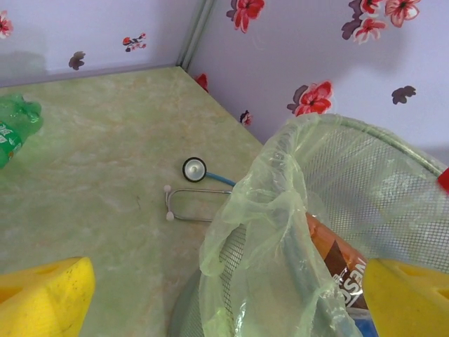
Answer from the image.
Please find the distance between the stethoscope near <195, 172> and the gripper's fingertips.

16.3 inches

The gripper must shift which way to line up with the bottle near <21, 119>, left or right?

left

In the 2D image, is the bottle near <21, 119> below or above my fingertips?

above

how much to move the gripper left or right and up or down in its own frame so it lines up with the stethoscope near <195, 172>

left 2.4 inches, down 7.1 inches

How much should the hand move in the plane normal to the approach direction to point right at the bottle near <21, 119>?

left 11.3 inches, down 2.1 inches

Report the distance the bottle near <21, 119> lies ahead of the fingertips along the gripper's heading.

11.4 inches

